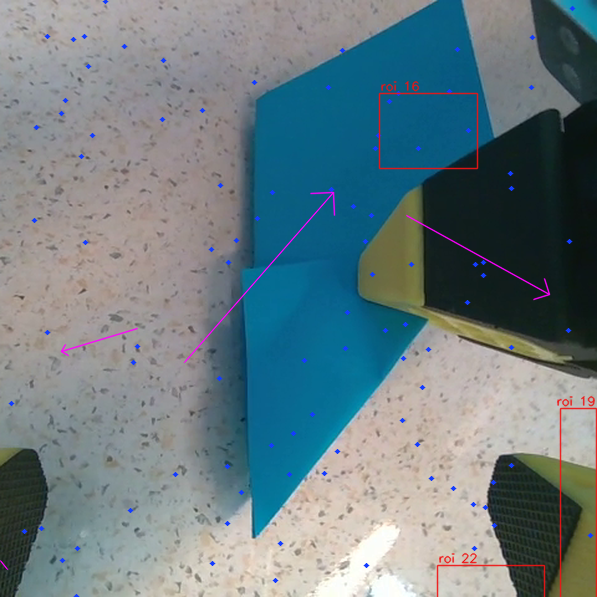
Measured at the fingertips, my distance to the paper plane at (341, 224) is 12.3 cm.
